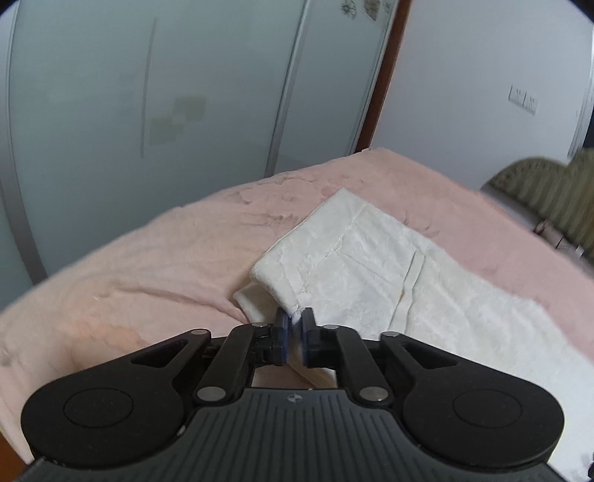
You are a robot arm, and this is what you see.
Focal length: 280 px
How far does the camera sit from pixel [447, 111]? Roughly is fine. Approx. 1242 mm
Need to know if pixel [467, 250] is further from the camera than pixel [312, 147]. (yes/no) No
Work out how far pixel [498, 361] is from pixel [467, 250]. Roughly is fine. Approx. 223 mm
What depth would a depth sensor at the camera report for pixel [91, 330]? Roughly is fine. Approx. 130 mm
